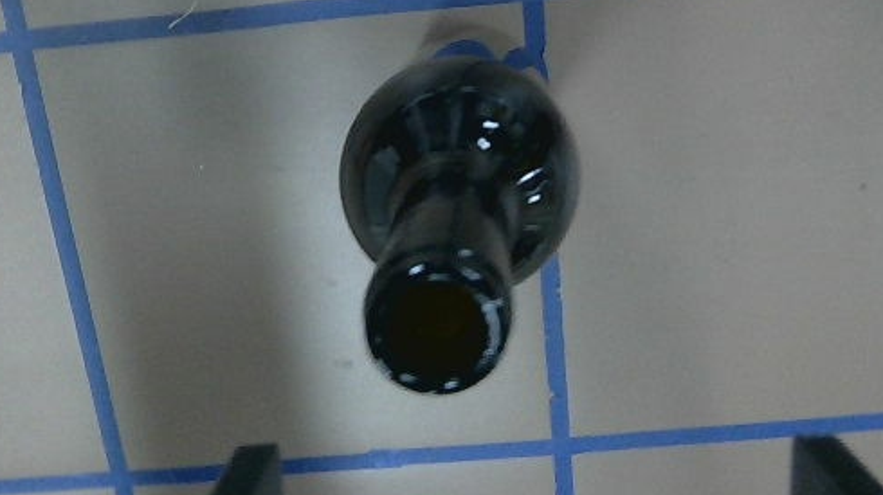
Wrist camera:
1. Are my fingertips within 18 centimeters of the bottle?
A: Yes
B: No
A
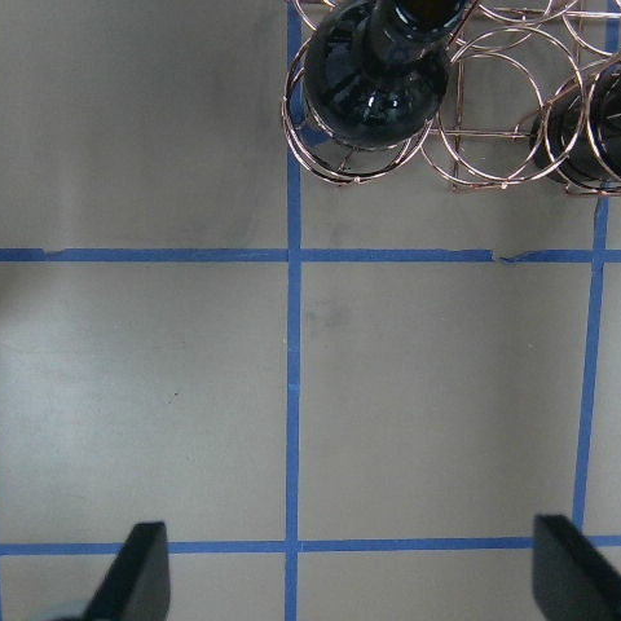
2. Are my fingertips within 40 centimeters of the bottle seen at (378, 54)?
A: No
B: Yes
B
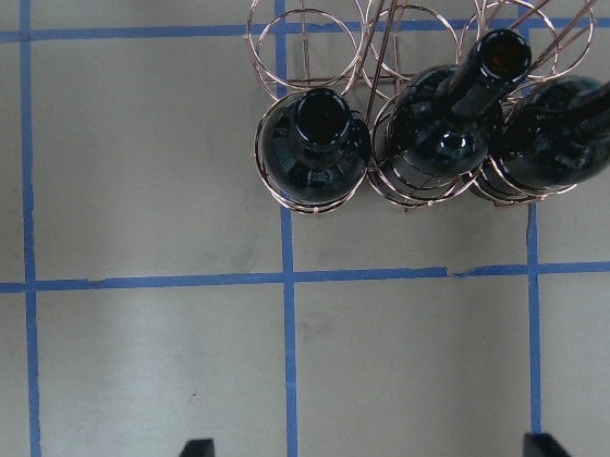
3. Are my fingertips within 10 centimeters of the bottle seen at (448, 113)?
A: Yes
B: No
B
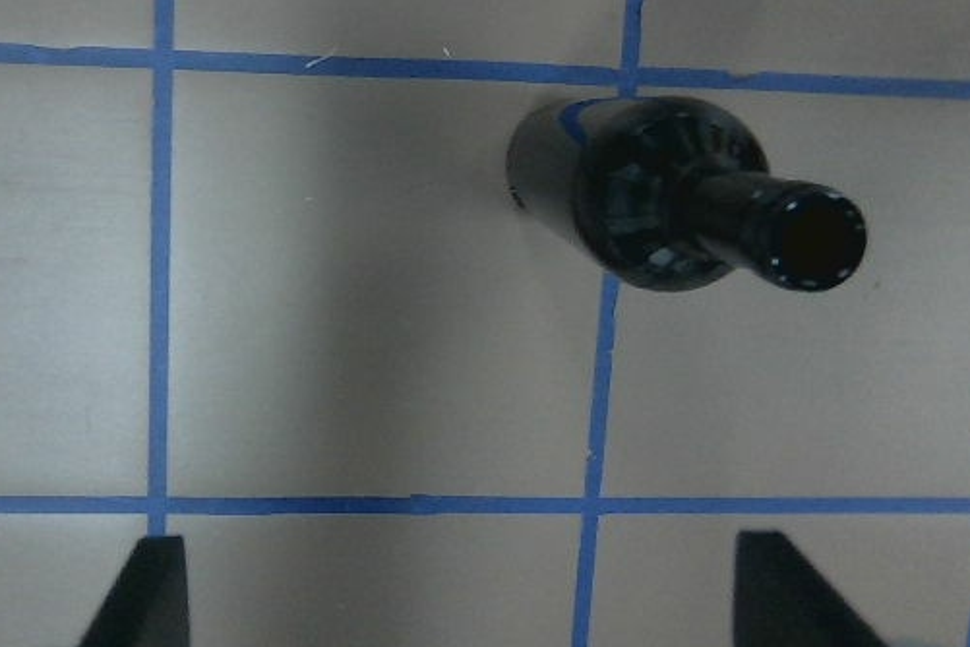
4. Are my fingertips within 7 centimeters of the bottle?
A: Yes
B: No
B
